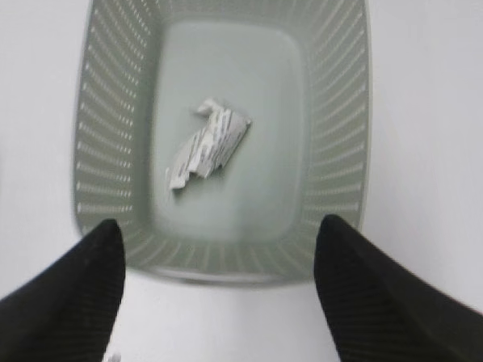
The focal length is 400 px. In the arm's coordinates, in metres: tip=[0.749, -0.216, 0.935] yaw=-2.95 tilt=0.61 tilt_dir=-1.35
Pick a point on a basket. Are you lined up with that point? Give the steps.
Basket: at (279, 51)
Going straight down, the gripper lands at: (222, 243)
Error right in the image ≈ 0.042 m
Error up in the image ≈ 0.139 m
Image right, in the arm's axes = (cos(yaw), sin(yaw)) = (cos(-2.95), sin(-2.95)) = (-0.982, -0.190)
Image up, in the arm's axes = (-sin(yaw), cos(yaw)) = (0.190, -0.982)
Move = error right × image right + error up × image up = 0.042 × (-0.982, -0.190) + 0.139 × (0.190, -0.982) = (-0.015, -0.144) m
New position = tip + move = (0.749, -0.216) + (-0.015, -0.144) = (0.734, -0.360) m
Length of the move = √((-0.015)² + (-0.144)²) = 0.145 m
Lined up (within 0.02 m)? 0.145 ≥ 0.02, so no
